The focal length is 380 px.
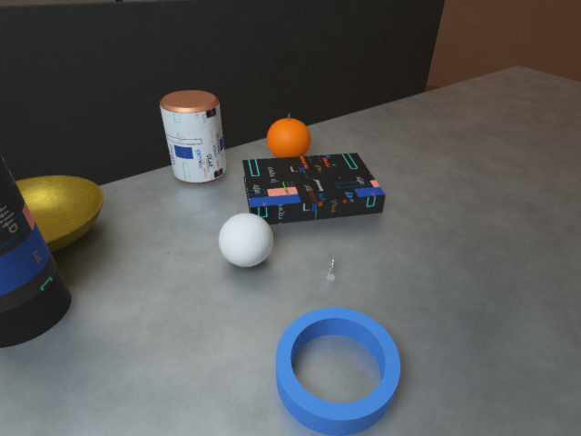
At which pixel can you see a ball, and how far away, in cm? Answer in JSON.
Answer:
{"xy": [246, 240], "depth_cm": 38.2}

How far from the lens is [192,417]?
0.291 meters

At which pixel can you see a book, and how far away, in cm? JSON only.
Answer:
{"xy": [310, 188], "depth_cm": 49.2}

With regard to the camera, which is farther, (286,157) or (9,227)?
(286,157)

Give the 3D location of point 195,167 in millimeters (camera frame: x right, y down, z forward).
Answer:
(-127, -69, 531)

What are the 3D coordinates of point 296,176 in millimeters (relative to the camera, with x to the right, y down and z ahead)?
(9, -56, 515)

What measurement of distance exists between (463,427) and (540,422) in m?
0.063

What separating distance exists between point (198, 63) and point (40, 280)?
67.1 cm

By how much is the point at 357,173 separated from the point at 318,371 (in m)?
0.291

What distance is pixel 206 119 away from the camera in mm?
499

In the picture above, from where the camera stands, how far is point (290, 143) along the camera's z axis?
1.857 ft

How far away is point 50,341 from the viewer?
13.65 inches

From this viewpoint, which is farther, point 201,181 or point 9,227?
point 201,181

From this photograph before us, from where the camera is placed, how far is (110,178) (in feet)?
2.916

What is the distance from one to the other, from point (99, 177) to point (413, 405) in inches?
31.88

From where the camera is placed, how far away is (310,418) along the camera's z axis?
0.889ft

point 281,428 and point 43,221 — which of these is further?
point 43,221

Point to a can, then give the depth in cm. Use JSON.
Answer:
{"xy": [194, 135], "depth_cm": 50.4}

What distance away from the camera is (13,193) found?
0.995 feet

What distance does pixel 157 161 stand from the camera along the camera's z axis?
0.935 m
